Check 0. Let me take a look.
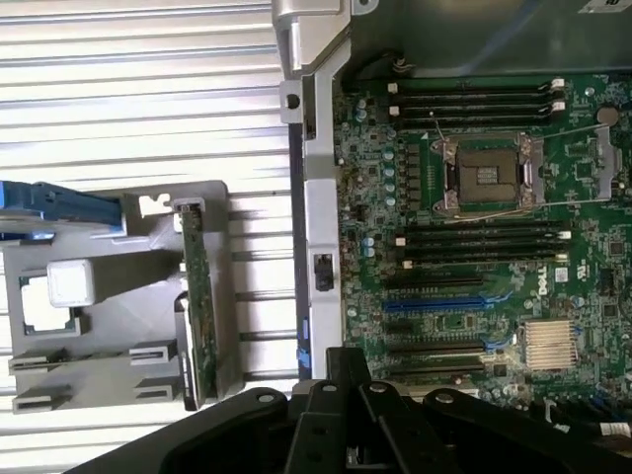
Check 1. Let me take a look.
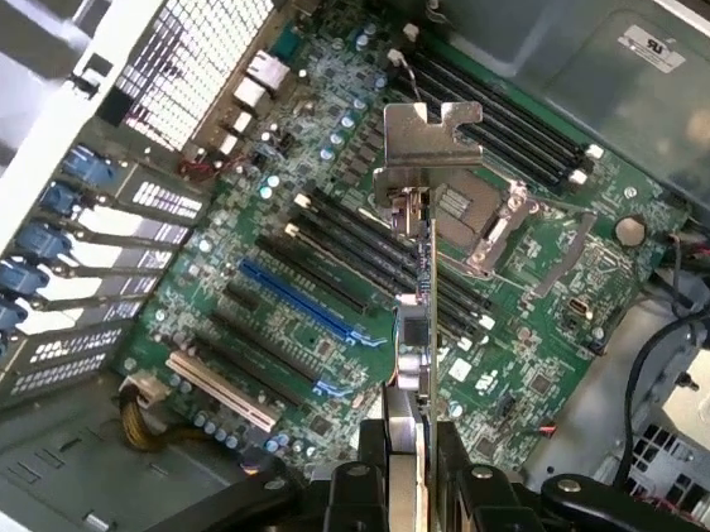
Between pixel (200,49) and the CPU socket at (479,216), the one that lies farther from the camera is the CPU socket at (479,216).
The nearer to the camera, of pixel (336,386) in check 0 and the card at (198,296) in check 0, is pixel (336,386) in check 0.
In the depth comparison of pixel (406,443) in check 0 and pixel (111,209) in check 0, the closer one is pixel (406,443) in check 0.
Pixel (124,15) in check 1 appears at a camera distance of 20.5 cm.
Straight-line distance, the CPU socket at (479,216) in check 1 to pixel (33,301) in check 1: 26.6 cm.
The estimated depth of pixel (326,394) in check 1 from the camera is 34.7 cm.
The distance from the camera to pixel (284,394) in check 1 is 34.5 cm.
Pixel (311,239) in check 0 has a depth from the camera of 20.5 cm.
